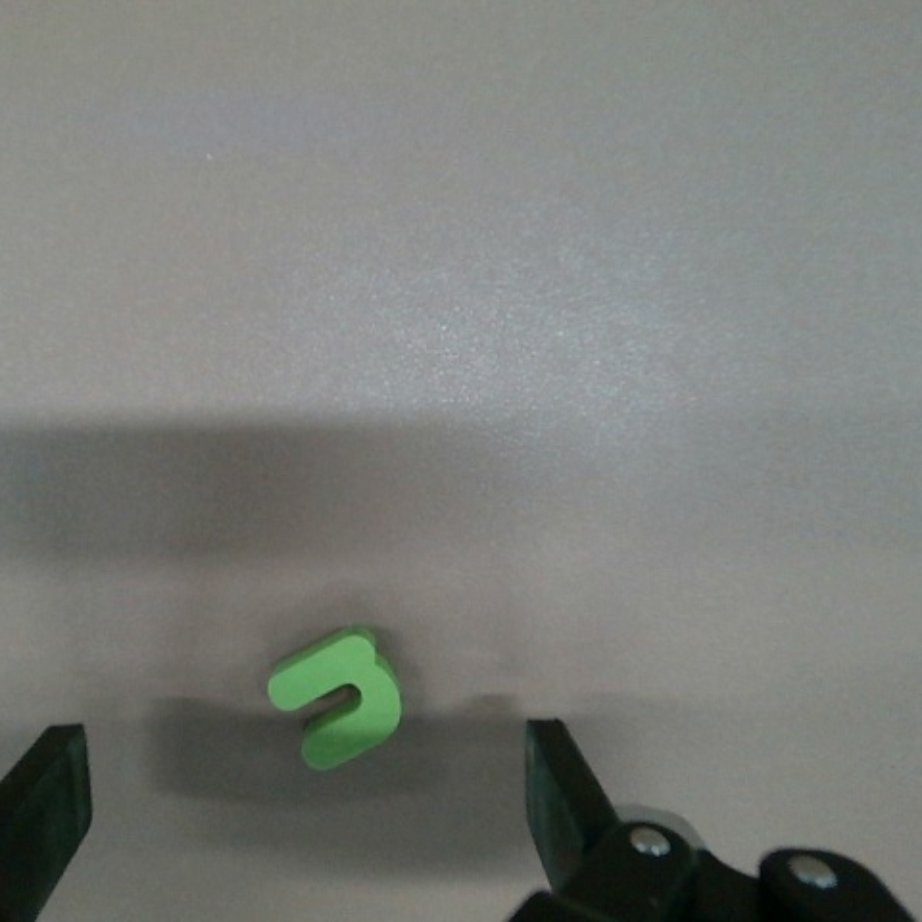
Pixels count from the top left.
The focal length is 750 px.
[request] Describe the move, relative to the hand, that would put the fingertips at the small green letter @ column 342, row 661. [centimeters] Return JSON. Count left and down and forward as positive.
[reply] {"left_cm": -0.8, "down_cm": -2.1, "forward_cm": -1.1}
